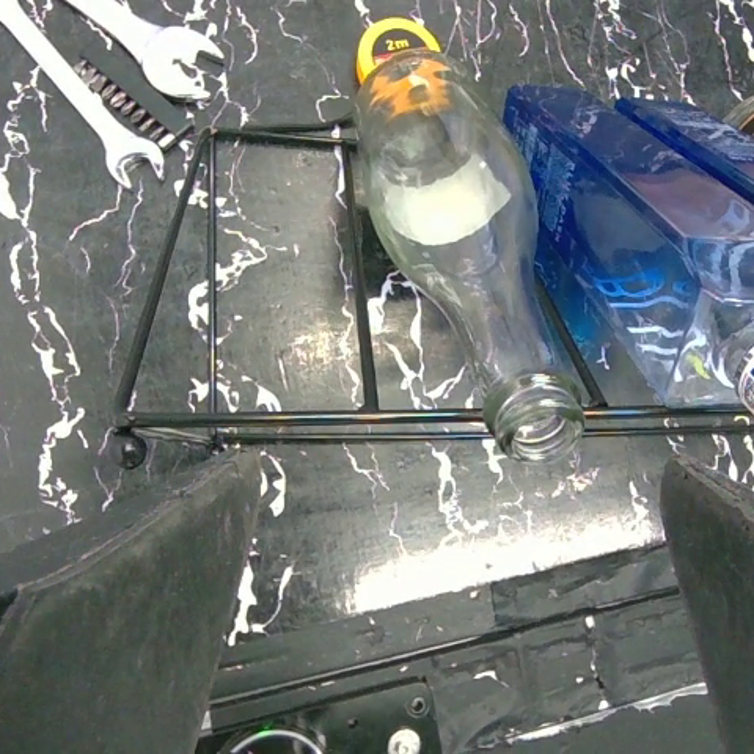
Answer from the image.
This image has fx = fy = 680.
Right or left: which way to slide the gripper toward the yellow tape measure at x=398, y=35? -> Left
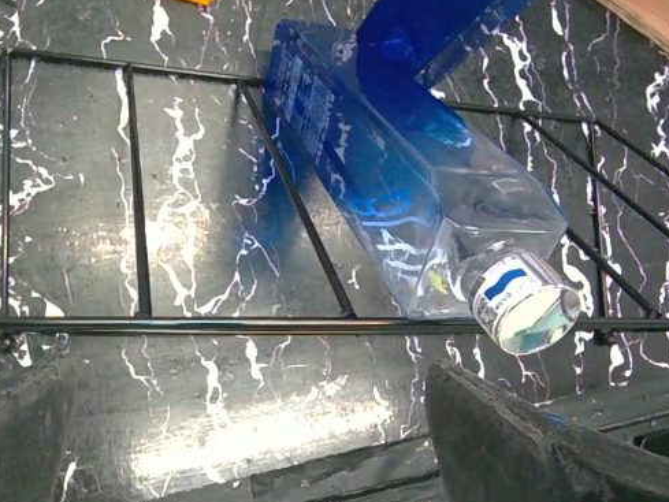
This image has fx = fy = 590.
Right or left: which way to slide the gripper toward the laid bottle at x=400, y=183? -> Right
